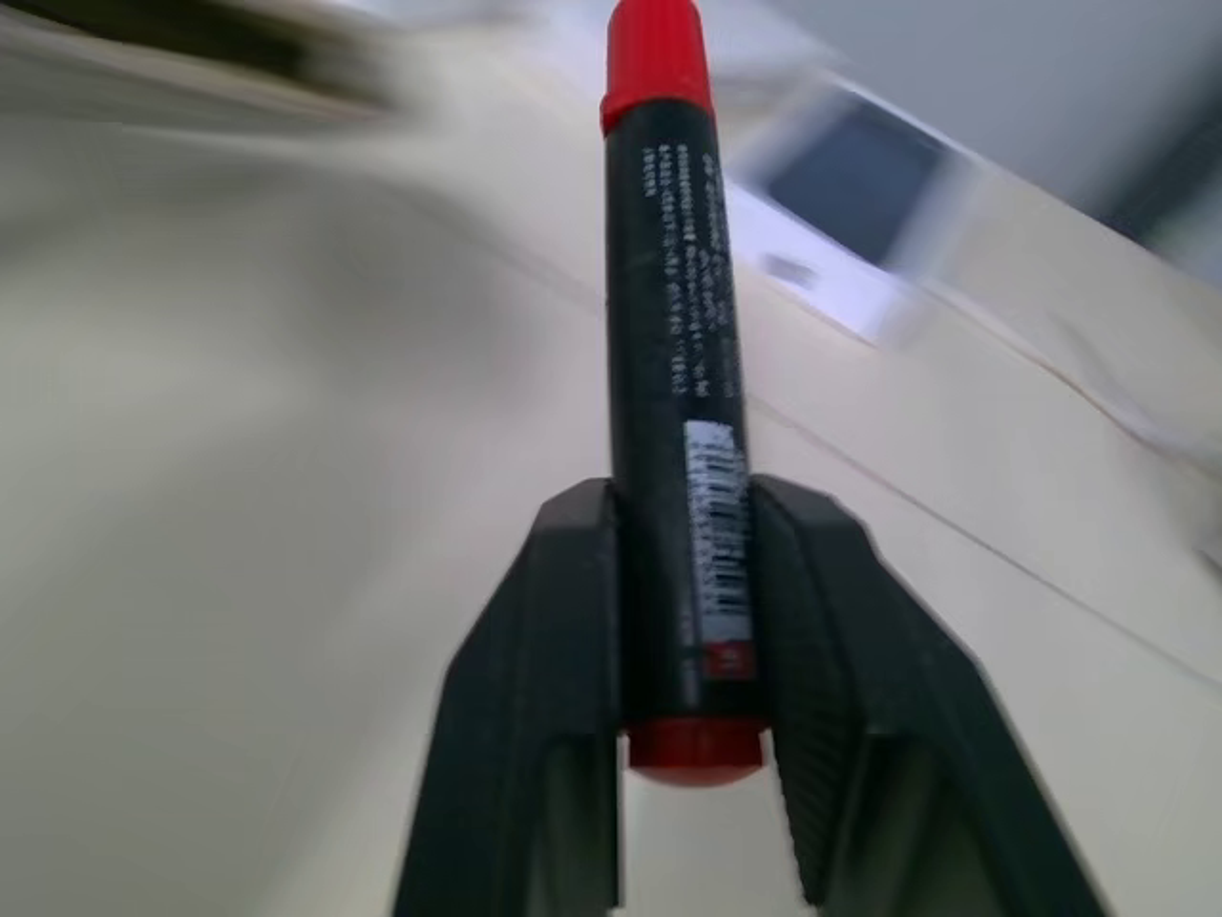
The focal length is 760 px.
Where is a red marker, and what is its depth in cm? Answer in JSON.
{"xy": [667, 383], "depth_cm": 9.1}
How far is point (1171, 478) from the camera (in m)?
0.321
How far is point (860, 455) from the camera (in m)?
0.259
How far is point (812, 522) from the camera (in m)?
0.075
